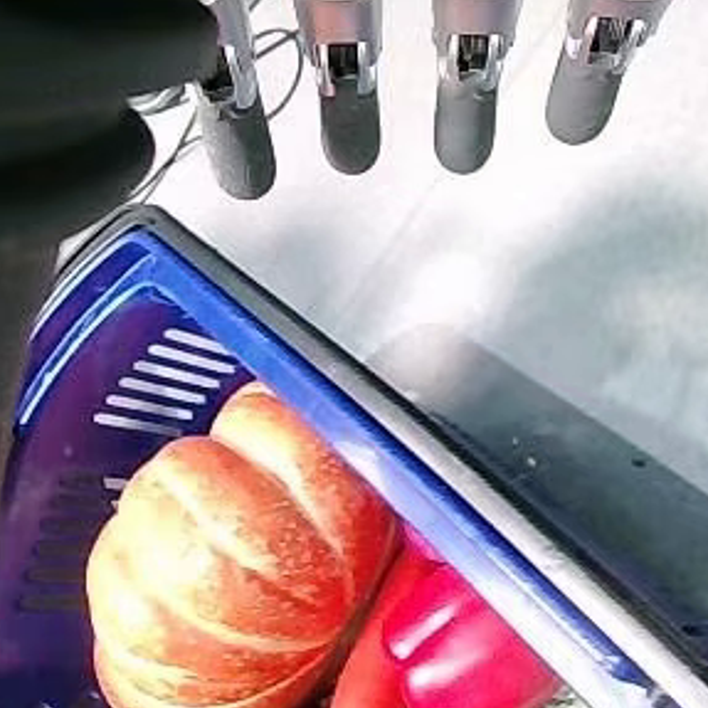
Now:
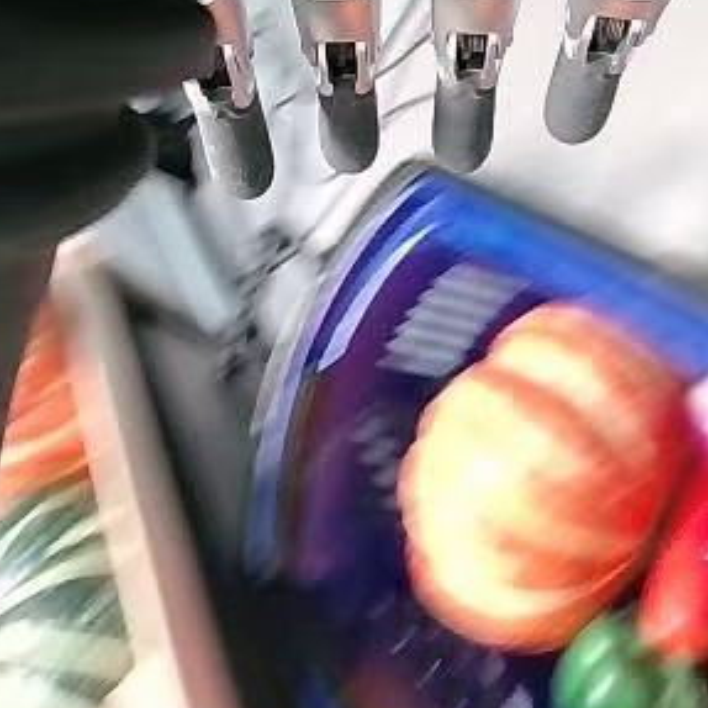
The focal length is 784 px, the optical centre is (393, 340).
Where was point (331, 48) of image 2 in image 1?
on the gripper
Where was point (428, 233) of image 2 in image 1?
[143, 287]
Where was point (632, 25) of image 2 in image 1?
on the gripper
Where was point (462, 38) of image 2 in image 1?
on the gripper
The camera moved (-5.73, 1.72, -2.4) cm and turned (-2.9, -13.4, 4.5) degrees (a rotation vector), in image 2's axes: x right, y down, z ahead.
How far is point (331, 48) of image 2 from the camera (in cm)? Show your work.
In image 1: it moves with the camera, so can't triangulate
Estimated depth ≈ 15.2 cm
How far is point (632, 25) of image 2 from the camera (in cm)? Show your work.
In image 1: it moves with the camera, so can't triangulate
Estimated depth ≈ 15.0 cm
